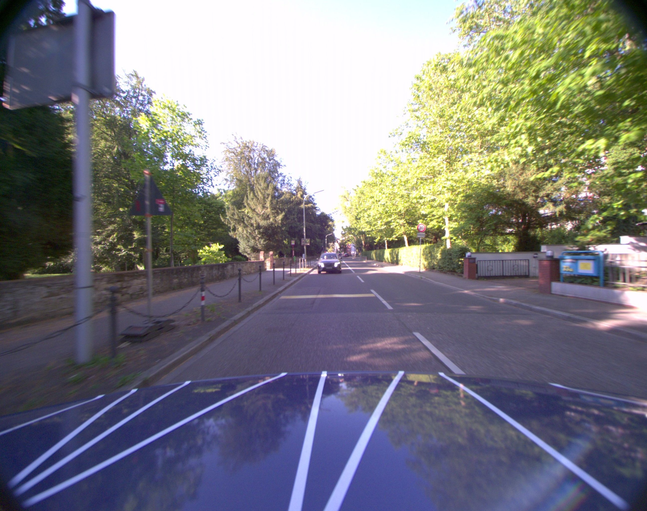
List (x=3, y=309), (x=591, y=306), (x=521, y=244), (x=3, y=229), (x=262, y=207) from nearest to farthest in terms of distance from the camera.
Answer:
(x=3, y=309), (x=3, y=229), (x=591, y=306), (x=521, y=244), (x=262, y=207)

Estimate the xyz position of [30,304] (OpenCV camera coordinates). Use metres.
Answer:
(-5.97, 0.94, 4.60)

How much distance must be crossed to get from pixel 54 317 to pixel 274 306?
5031 millimetres

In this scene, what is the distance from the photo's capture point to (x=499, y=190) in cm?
1326

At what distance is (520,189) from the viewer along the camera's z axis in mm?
13207

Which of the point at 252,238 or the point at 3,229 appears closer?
the point at 3,229

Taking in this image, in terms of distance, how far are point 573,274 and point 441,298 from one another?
12.4 ft

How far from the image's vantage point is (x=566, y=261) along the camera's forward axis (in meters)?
7.14

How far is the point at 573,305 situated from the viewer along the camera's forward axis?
21.0 ft

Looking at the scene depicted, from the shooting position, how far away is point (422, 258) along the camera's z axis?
18.6 m

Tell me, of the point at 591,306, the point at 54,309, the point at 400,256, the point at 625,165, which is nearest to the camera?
the point at 54,309

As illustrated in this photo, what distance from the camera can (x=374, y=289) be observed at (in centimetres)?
989

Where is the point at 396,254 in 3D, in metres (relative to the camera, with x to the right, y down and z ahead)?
(8.33, -0.43, 26.39)

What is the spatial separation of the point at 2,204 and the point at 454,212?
742 inches

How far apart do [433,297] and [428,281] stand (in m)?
5.08

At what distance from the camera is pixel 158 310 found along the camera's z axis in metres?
6.37

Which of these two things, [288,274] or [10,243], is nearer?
[10,243]

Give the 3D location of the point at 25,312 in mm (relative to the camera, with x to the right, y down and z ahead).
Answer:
(-5959, 1075, 4530)

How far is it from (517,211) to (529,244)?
302 centimetres

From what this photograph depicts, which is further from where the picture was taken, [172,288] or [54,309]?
[172,288]

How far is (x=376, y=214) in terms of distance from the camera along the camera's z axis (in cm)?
3020

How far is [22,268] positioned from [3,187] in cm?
356

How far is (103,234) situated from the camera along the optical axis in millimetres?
23558
